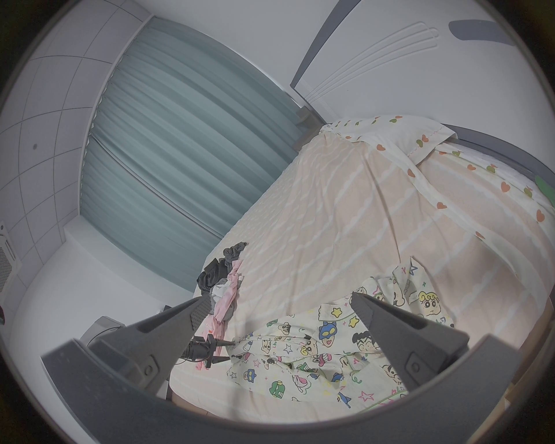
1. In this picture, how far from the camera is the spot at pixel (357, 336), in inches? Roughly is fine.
about 7 inches
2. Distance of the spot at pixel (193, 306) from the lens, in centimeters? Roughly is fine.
about 7 centimeters
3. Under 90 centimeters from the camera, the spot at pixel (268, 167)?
nope
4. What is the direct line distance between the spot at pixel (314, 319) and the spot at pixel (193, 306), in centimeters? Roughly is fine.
about 32 centimeters
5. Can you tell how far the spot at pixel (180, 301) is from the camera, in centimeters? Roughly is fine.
about 222 centimeters
